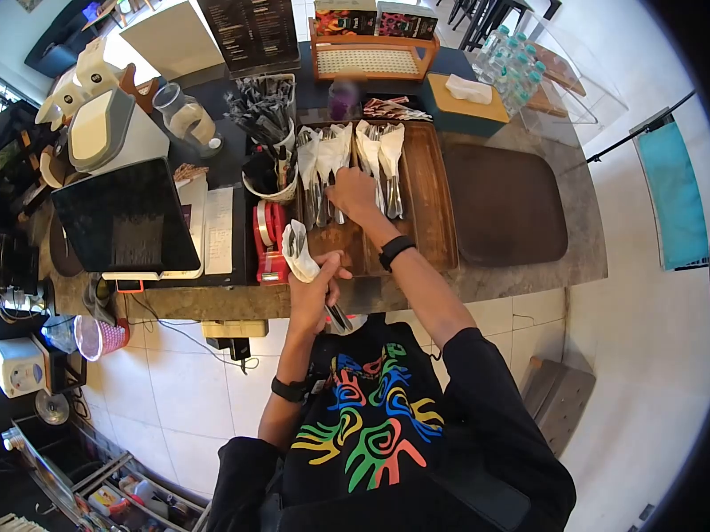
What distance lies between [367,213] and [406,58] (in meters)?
0.571

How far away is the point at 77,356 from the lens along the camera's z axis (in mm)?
1258

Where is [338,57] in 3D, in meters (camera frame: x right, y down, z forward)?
(-0.025, -0.590, 0.608)

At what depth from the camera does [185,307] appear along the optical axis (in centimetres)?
53.9

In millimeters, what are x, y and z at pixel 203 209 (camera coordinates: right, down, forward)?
(-284, -110, 453)

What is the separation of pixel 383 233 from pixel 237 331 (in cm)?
39.6

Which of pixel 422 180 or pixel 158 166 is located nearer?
pixel 158 166

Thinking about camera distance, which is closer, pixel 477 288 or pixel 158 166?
pixel 158 166

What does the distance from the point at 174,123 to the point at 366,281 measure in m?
0.498

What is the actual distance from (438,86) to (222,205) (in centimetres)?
55.8

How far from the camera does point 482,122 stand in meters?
0.596

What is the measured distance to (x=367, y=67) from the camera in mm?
612

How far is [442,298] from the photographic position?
35.8 cm

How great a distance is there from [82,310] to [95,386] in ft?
5.966

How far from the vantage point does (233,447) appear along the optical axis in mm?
329

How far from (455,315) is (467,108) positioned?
1.639ft

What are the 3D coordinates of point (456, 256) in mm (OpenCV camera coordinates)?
(223, -21, 568)

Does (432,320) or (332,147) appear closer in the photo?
(432,320)

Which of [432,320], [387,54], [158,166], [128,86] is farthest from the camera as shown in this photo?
[387,54]

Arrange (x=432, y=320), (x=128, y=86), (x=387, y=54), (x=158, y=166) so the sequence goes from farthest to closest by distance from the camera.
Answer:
(x=387, y=54), (x=128, y=86), (x=432, y=320), (x=158, y=166)

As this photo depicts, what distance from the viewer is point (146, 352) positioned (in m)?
1.395

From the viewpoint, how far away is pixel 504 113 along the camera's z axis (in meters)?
0.551

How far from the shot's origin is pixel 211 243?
459 mm
